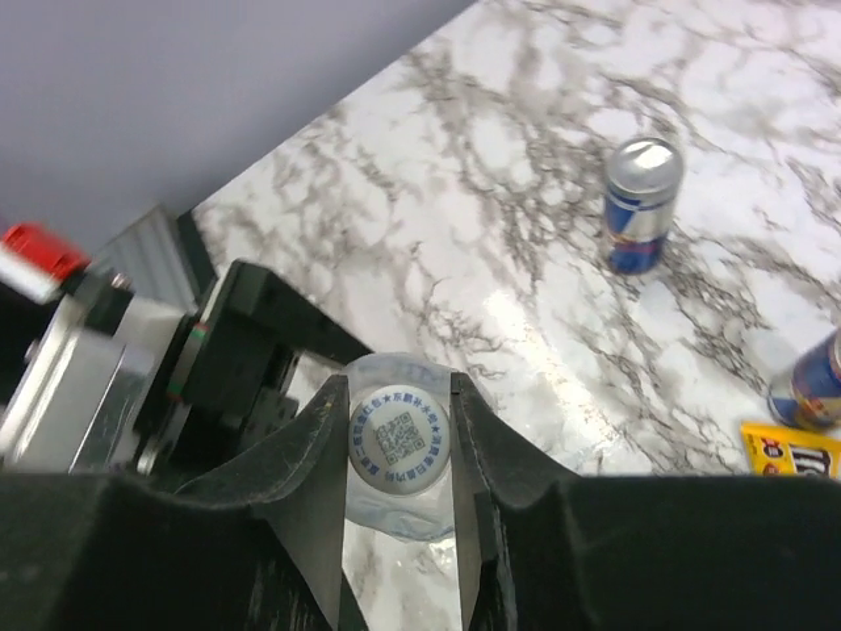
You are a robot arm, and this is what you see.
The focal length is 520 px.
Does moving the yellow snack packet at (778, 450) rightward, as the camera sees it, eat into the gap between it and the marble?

no

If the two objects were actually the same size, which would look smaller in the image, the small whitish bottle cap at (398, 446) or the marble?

the marble

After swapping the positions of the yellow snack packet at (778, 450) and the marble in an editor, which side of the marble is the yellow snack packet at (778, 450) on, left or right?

left

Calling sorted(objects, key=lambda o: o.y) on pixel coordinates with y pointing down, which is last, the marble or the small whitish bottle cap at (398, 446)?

the small whitish bottle cap

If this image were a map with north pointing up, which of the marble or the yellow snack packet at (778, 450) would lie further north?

the marble

